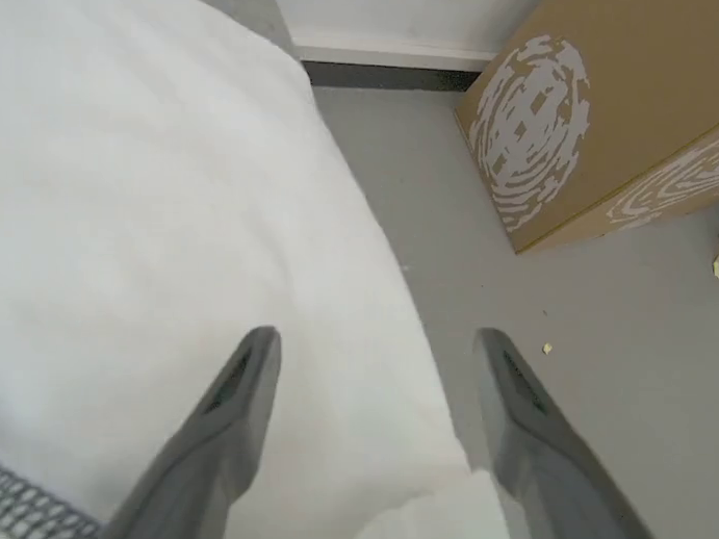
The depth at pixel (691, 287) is 82.1 cm.
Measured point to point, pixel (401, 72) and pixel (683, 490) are 68.7 cm apart.
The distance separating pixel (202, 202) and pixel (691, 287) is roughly 88.8 cm.
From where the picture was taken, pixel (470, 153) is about 73.9 cm away.
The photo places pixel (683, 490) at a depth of 66.4 cm.
